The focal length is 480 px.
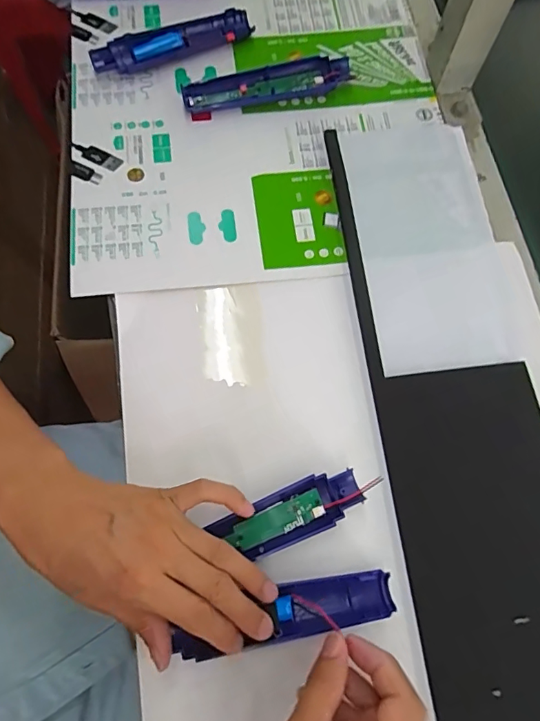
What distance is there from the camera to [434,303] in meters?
0.42

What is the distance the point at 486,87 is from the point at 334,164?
0.39 metres

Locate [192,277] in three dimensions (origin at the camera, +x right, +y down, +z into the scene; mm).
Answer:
(-67, -72, 413)

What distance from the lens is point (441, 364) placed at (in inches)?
15.73

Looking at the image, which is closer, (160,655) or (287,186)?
(160,655)

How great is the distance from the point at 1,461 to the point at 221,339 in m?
0.18

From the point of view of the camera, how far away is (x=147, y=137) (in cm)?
46.2

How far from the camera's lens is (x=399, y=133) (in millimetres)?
478

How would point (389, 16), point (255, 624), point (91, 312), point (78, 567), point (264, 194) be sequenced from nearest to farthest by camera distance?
point (78, 567) → point (255, 624) → point (264, 194) → point (389, 16) → point (91, 312)

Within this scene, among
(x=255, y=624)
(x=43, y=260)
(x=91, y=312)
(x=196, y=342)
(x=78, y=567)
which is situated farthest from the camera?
(x=43, y=260)

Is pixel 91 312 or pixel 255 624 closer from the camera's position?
pixel 255 624

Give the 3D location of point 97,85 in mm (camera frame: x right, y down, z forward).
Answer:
(-173, -275, 477)

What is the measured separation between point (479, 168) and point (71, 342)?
1.921ft

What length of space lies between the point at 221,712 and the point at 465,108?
580 mm

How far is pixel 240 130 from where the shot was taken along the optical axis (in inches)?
18.75

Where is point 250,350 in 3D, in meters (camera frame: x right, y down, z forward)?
(-0.017, -0.008, 0.404)

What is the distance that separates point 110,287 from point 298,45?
348 millimetres

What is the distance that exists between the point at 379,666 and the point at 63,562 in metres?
0.20

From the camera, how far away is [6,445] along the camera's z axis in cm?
29.5

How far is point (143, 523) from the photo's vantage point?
29.3 cm

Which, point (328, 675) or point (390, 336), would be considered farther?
point (390, 336)

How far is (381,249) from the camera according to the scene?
1.433 ft

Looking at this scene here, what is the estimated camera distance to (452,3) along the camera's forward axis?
0.44 m
